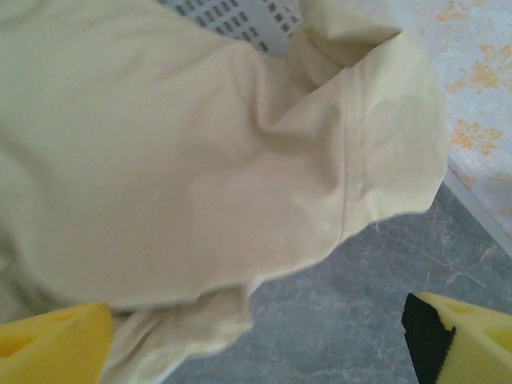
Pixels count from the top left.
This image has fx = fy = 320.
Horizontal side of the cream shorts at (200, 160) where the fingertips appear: right
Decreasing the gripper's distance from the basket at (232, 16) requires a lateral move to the left.
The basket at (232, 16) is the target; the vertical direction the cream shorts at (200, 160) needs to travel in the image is up.
